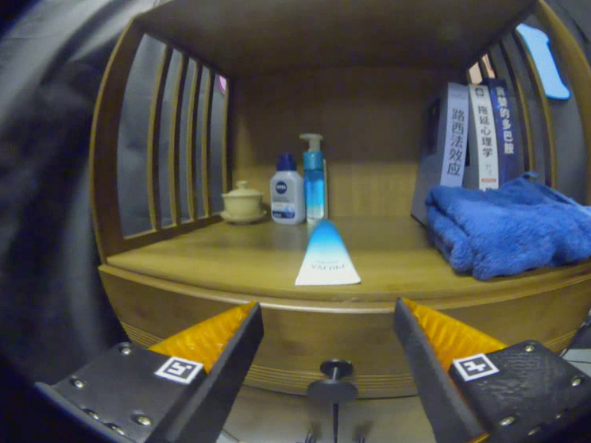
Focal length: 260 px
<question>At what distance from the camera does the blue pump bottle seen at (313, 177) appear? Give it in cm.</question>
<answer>45.9 cm</answer>
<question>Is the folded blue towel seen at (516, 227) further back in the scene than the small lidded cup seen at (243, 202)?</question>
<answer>no</answer>
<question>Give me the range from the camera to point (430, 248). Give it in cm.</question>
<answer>26.2 cm</answer>
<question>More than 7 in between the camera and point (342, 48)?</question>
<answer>yes</answer>
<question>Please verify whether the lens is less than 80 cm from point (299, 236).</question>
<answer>yes</answer>
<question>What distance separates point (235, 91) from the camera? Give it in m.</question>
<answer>0.537 m</answer>
